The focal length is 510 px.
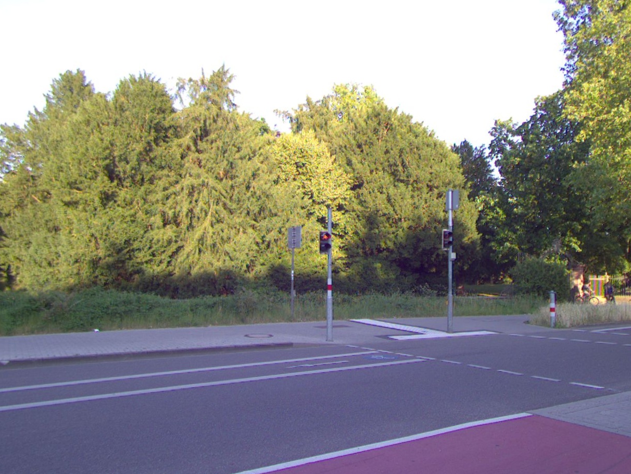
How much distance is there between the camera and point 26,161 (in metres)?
39.3

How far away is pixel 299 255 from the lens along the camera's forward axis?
1341 inches

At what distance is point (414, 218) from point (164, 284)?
60.4 feet

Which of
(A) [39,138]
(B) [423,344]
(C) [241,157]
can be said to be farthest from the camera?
(A) [39,138]

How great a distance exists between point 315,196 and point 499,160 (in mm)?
20649

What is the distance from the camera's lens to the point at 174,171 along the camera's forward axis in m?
37.7

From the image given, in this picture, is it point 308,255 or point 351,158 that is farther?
point 351,158

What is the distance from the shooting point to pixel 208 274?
3402cm

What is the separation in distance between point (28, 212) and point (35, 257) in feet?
17.5

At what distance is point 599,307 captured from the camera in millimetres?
19315

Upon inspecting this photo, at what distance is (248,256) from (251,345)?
21707 mm

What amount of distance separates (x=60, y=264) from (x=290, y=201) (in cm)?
1516

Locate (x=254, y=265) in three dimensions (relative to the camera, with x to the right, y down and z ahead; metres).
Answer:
(-3.96, 1.76, 33.07)

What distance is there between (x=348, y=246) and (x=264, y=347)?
1087 inches

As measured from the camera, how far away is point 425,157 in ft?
131

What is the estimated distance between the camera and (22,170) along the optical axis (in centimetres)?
3946

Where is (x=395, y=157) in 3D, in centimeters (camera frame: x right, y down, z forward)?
(636, -601, 4100)

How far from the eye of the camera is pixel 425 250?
1574 inches

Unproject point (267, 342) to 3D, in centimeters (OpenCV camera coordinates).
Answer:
(-117, 245, 1228)

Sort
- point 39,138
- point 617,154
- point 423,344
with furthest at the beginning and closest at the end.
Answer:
point 39,138
point 617,154
point 423,344

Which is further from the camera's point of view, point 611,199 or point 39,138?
point 39,138

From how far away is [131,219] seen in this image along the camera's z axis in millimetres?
34115

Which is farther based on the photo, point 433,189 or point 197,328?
point 433,189
